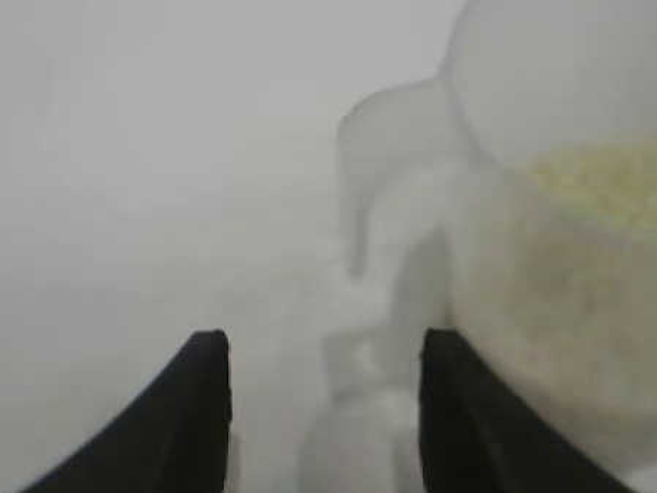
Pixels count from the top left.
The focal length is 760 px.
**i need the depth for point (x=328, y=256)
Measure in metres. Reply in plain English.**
By my estimate, point (x=328, y=256) is 0.193 metres from the camera.

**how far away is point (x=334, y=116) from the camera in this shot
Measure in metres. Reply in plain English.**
The picture puts point (x=334, y=116) at a depth of 0.226 metres.

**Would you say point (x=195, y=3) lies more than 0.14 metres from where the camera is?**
yes

